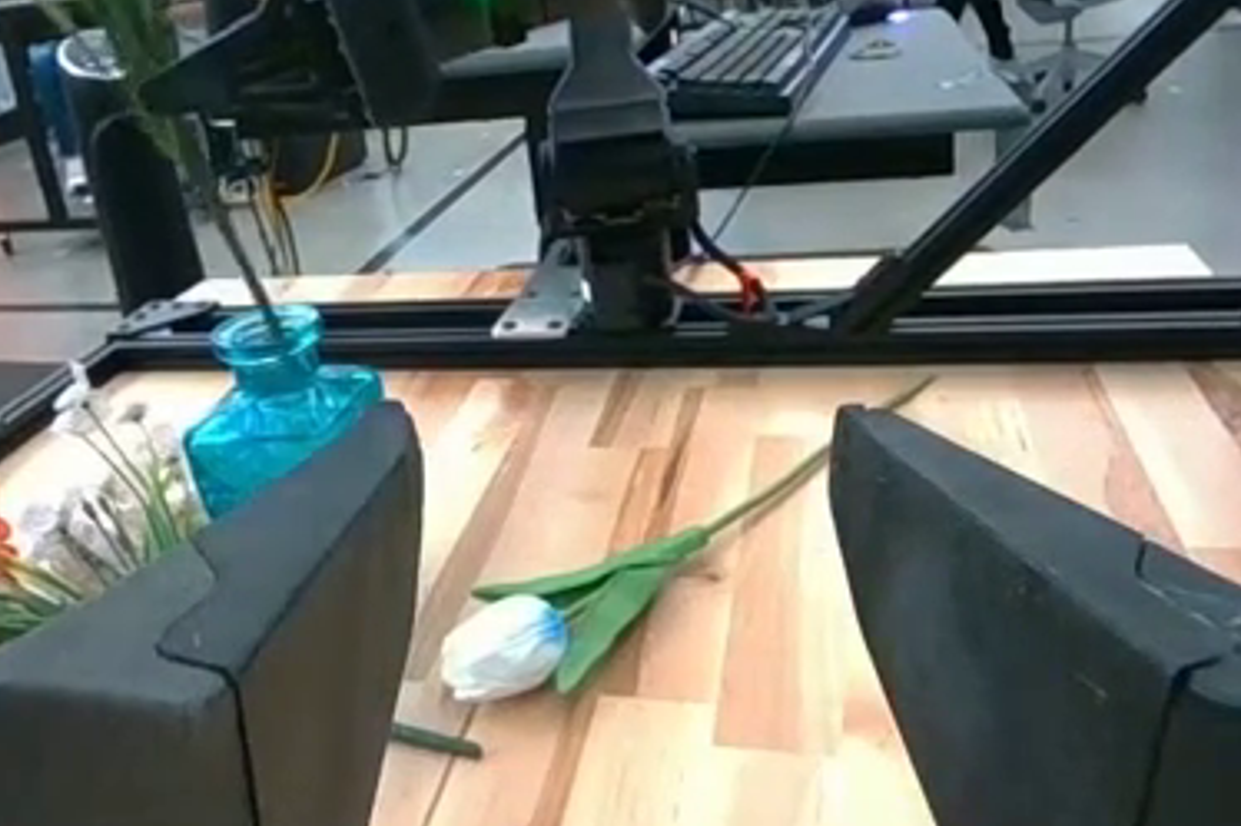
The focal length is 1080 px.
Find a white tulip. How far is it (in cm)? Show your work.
Pixel: (506, 645)
Opposite edges: (446, 678), (562, 621)
Apparent span = sqrt((562 - 446)^2 + (678 - 621)^2) = 129 px
Physical span: about 4.7 cm
Distance from the camera = focal length * physical span / apparent span = 1080 * 4.7 / 129 = 39.3 cm
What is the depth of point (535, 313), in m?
0.694
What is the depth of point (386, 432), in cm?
9.7
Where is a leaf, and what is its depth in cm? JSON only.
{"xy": [632, 588], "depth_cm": 44.2}
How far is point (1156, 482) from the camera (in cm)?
47.8
